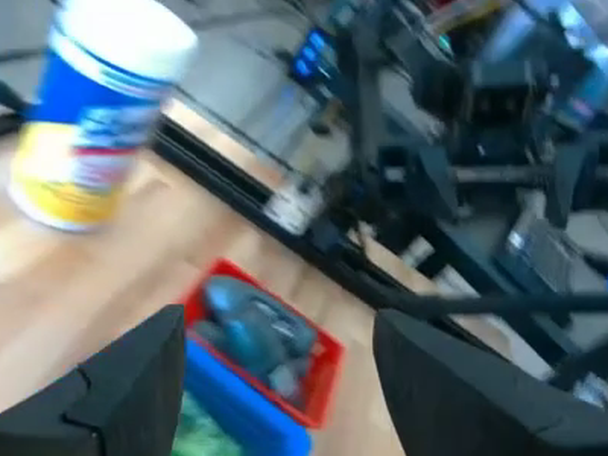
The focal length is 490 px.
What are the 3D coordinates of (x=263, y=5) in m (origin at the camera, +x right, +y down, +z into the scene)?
(-0.379, -2.013, 4.486)

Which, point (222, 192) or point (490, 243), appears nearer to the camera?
point (222, 192)

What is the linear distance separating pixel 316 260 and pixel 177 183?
213 mm

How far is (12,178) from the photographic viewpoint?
17.44 inches

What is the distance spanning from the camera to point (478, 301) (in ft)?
2.253

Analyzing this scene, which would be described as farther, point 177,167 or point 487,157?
point 177,167

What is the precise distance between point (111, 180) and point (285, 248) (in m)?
0.282

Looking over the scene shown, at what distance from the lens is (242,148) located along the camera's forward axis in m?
0.787

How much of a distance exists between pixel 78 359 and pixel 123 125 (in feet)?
0.642

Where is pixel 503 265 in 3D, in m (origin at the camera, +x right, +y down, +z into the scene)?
(0.342, 0.066, 0.905)

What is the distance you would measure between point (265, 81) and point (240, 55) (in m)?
0.344

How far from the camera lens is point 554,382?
2.234ft

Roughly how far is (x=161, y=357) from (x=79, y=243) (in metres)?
0.421

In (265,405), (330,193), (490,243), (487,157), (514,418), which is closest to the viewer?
(514,418)

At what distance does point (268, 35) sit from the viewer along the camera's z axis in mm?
4408

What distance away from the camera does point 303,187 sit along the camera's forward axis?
71.1cm

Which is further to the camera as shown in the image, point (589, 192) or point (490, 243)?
point (490, 243)

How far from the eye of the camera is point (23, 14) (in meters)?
2.779

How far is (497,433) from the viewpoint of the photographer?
0.224ft

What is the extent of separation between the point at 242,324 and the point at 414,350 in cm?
30.1

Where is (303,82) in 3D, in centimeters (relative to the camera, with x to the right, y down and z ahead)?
(-2.3, -121.4, 419.4)

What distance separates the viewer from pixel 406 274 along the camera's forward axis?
80.1 cm

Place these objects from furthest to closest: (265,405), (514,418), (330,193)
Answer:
(330,193)
(265,405)
(514,418)
